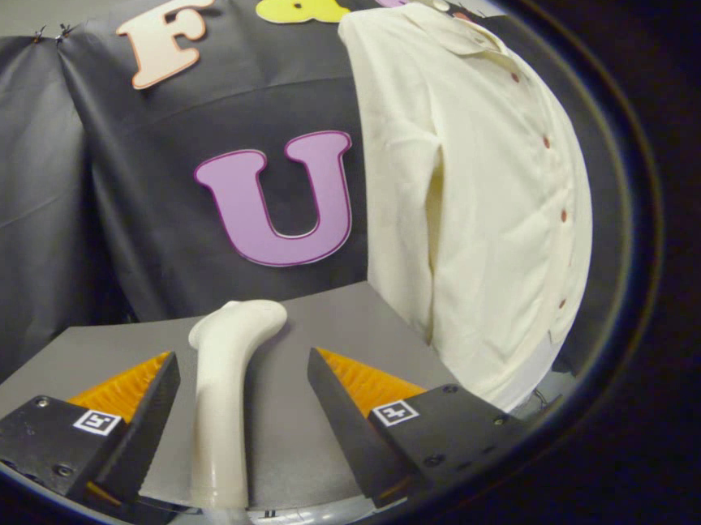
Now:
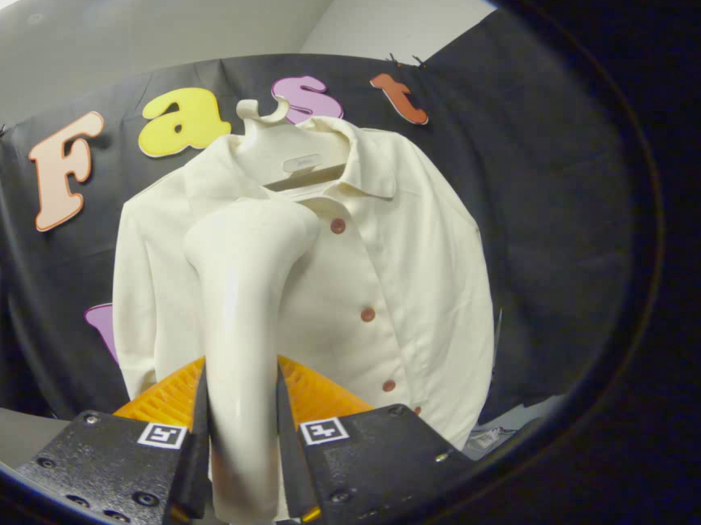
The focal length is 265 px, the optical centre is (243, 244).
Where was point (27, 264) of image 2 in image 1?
[113, 132]
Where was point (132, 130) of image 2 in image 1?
[245, 4]
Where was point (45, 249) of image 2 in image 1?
[143, 108]
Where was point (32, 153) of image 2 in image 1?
[121, 29]
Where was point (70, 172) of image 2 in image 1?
[178, 34]
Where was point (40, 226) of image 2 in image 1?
[139, 84]
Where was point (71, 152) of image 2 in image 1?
[177, 19]
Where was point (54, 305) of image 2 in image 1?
[155, 166]
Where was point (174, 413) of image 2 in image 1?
on the gripper
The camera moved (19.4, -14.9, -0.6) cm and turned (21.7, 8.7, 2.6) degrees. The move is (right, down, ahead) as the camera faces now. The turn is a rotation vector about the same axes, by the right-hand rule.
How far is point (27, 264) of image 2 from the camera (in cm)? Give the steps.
Match in image 1: (113, 132)
Lens distortion: too large to triangulate
Depth ~ 51.1 cm
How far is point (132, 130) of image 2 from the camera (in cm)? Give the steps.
Match in image 1: (245, 4)
Lens distortion: too large to triangulate
Depth ~ 59.4 cm
